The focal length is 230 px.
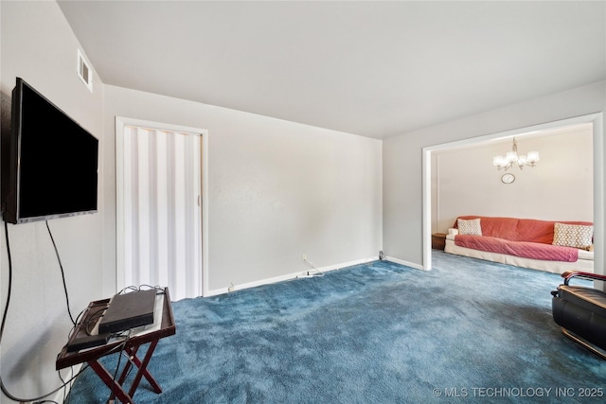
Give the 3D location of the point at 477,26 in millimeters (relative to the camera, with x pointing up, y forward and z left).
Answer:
(1224, 1591, -1215)

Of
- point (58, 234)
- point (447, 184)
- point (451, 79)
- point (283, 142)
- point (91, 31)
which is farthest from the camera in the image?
point (447, 184)

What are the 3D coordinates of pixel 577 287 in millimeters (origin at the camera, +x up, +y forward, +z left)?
(-792, 2127, -2548)

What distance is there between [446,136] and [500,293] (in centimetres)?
236

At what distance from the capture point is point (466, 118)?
339 centimetres

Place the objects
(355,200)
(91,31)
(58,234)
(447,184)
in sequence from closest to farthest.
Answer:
(58,234) → (91,31) → (355,200) → (447,184)

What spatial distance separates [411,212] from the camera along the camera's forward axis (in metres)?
4.18

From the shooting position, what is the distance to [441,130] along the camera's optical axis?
12.1 feet

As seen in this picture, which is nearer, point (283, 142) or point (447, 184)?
point (283, 142)

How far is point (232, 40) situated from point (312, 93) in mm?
1075

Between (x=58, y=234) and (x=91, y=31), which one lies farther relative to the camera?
(x=91, y=31)

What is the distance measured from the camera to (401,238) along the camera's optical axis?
4355mm

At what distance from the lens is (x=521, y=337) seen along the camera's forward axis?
2088 mm

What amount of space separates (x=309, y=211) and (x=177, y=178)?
196 cm

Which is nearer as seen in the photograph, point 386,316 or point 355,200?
point 386,316

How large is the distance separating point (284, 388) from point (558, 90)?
400 cm

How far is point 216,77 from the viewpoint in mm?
2225

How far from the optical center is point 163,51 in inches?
73.0

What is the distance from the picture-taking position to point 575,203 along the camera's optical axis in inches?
177

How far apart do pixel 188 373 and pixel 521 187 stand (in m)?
6.92

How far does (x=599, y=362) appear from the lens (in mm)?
1756

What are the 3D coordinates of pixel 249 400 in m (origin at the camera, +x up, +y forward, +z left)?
(-1.25, 1.44, 0.34)

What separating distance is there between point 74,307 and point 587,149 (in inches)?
304
